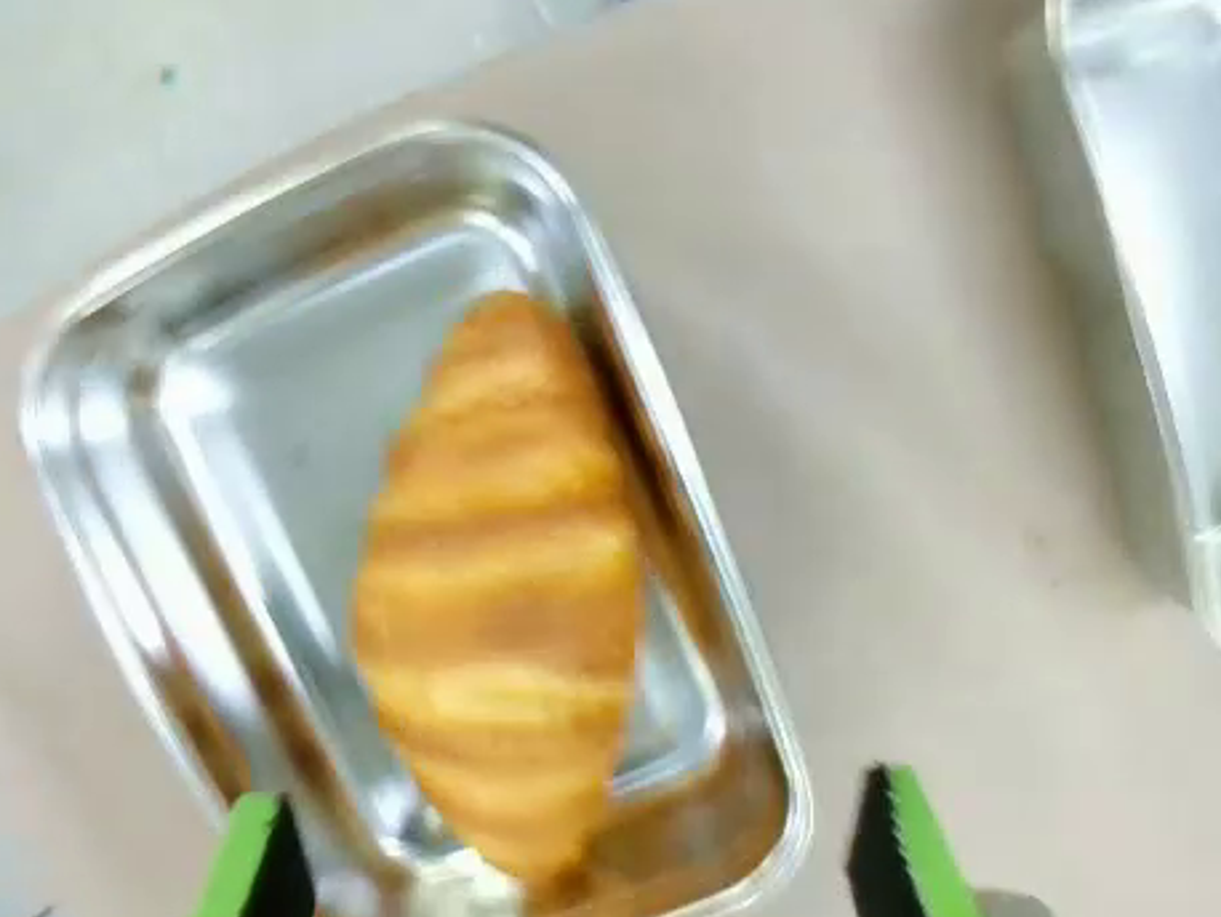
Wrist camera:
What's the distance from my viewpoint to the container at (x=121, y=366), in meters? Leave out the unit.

0.22

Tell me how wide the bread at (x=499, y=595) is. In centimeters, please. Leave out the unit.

6

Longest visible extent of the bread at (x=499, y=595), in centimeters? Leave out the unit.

13

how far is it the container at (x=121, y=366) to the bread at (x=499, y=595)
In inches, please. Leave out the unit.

4

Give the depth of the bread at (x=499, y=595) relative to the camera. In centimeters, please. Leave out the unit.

20

